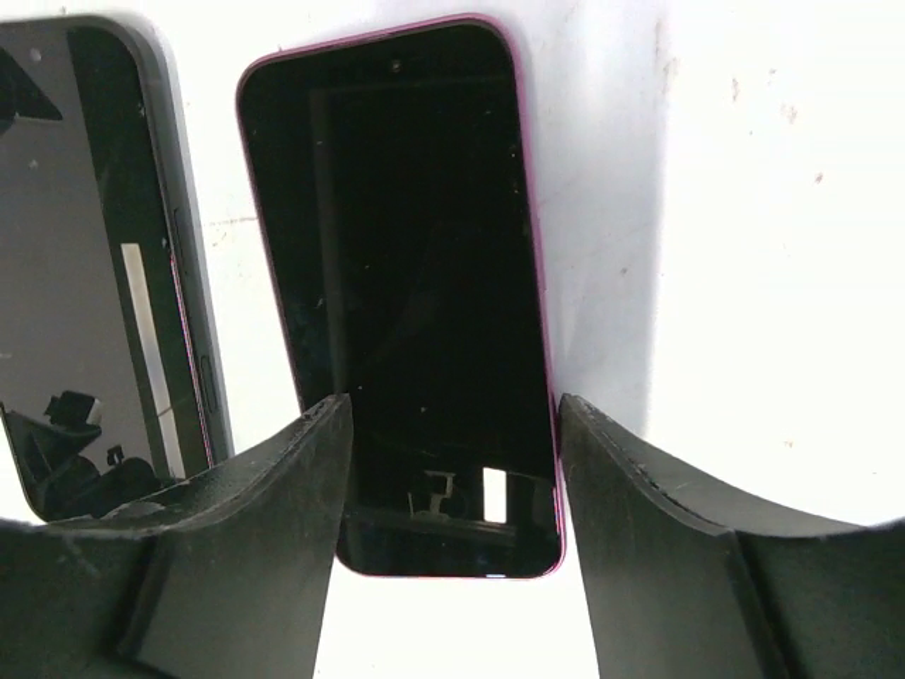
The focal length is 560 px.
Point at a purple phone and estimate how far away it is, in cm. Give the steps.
Location: (410, 255)
Endpoints: (370, 40), (435, 576)
Size in pixels = sqrt((435 - 370)^2 + (576 - 40)^2) = 540 px
Physical size ≈ 14.8 cm
Distance from the camera = focal length * physical size / size in pixels = 560 * 14.8 / 540 = 15.3 cm
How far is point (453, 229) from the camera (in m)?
0.137
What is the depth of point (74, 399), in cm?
16.6
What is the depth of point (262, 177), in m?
0.140
